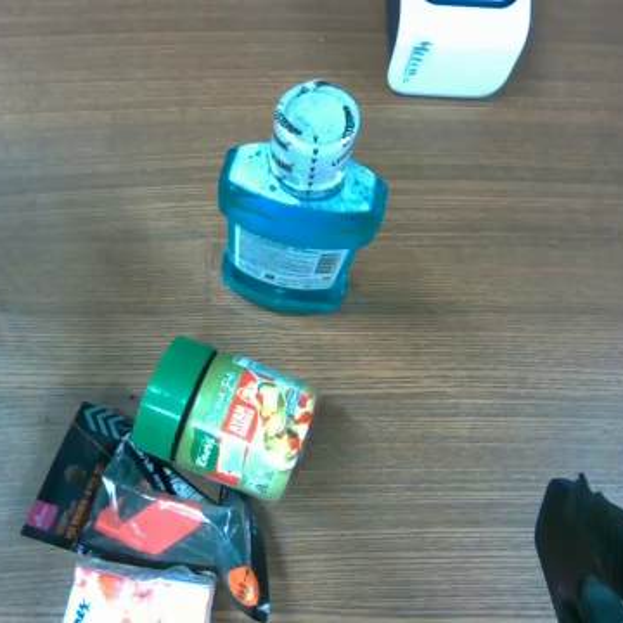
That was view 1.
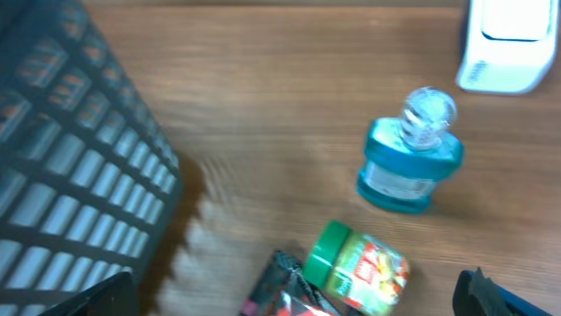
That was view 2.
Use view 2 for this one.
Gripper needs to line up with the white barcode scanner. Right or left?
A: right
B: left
A

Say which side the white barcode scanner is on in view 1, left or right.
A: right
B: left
A

